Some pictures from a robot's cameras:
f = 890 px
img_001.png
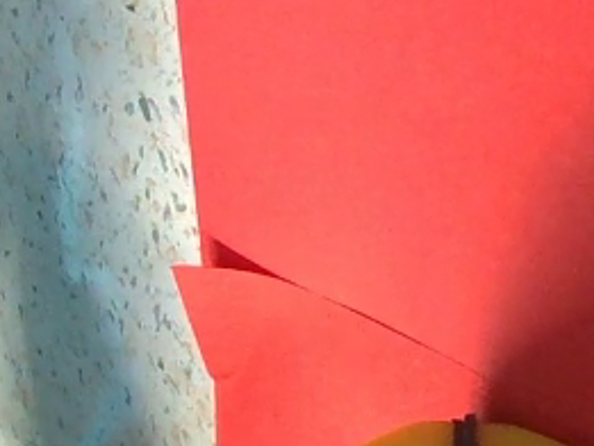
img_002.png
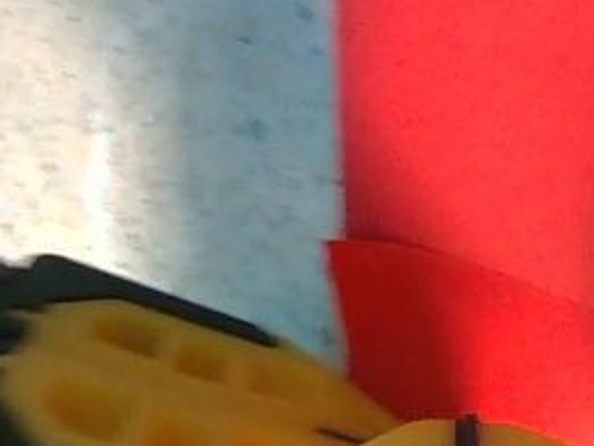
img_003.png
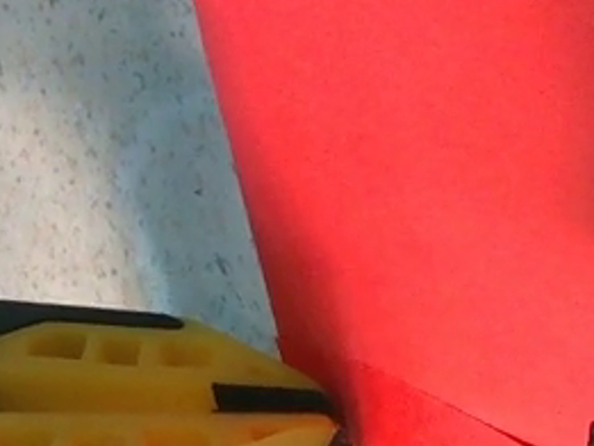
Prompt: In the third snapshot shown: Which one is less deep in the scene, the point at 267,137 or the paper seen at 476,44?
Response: the paper seen at 476,44

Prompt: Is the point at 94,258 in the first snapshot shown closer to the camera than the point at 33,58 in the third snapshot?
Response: yep

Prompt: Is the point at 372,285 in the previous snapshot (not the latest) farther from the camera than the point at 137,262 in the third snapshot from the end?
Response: nope

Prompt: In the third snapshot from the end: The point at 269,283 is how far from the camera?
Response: approx. 12.7 cm

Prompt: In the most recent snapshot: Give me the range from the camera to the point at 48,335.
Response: approx. 17.8 cm

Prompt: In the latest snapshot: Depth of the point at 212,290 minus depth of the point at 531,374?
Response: approx. 8.6 cm

